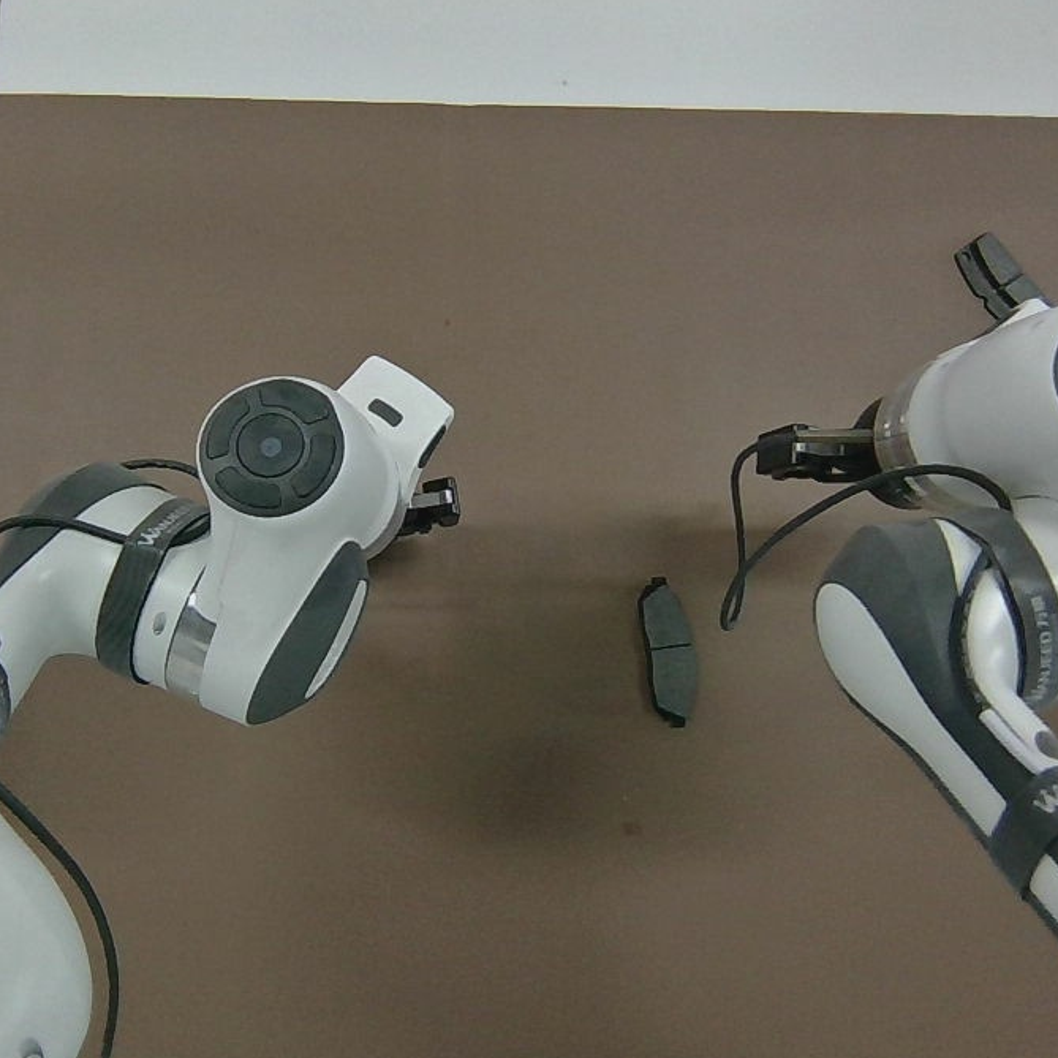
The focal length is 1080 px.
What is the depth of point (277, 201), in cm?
92.2
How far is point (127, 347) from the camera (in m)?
0.896
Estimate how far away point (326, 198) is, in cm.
92.0
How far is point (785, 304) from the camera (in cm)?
90.5
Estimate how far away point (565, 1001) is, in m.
0.828
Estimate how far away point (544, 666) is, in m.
0.865
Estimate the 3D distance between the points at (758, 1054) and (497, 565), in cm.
42.3
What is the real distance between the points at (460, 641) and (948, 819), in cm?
40.7
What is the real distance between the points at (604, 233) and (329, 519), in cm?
49.6
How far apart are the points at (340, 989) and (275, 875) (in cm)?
9.8
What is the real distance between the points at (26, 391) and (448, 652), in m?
0.406
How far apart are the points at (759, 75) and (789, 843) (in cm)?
64.6
